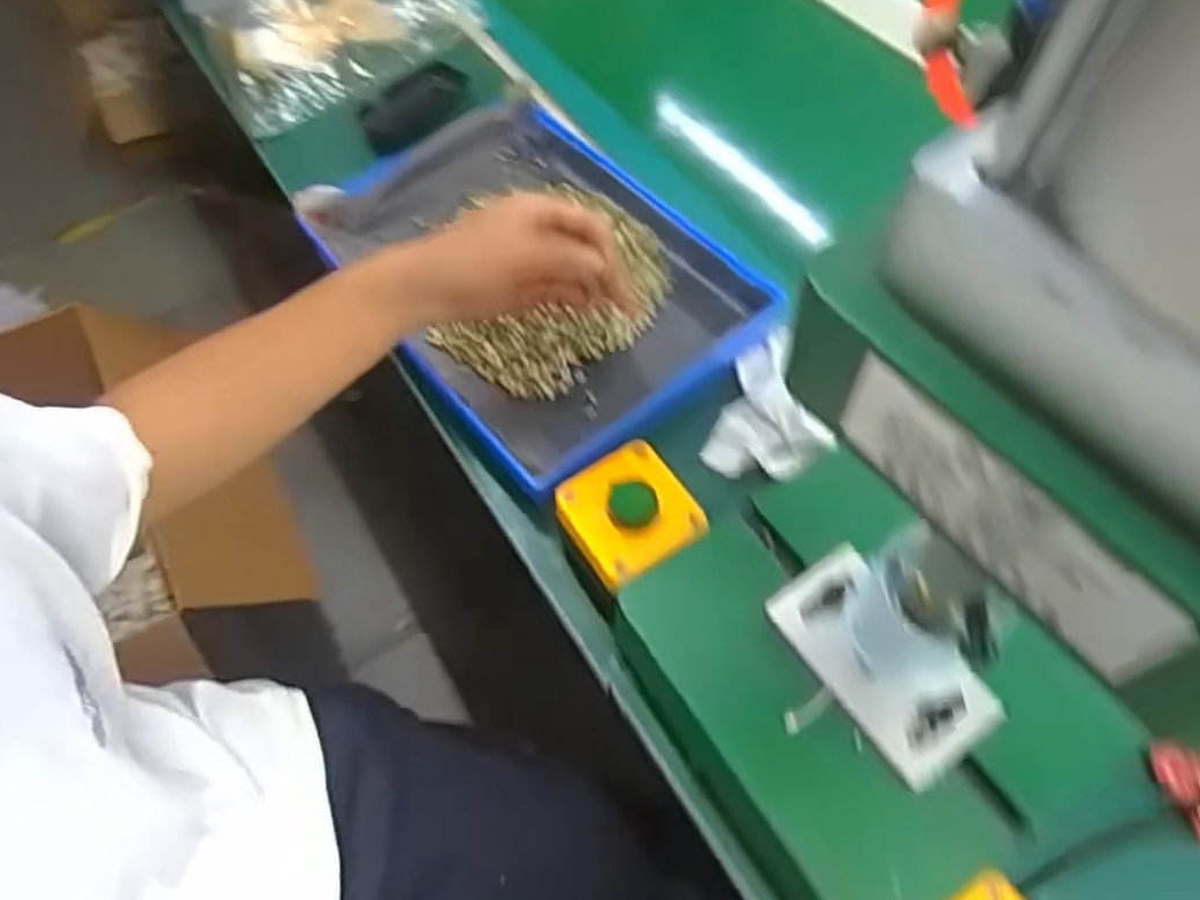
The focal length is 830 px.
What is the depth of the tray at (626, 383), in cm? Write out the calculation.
Endpoints: (438, 130), (666, 415)
True size: about 28.3 cm
Size in pixels = sqrt((666 - 438)^2 + (415 - 130)^2) = 365 px
Depth = focal length * true size / size in pixels = 830 * 28.3 / 365 = 64.4 cm
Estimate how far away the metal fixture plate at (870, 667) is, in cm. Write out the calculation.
Endpoints: (803, 572), (965, 755)
True size: about 11.9 cm
Size in pixels = sqrt((965 - 803)^2 + (755 - 572)^2) = 244 px
Depth = focal length * true size / size in pixels = 830 * 11.9 / 244 = 40.5 cm
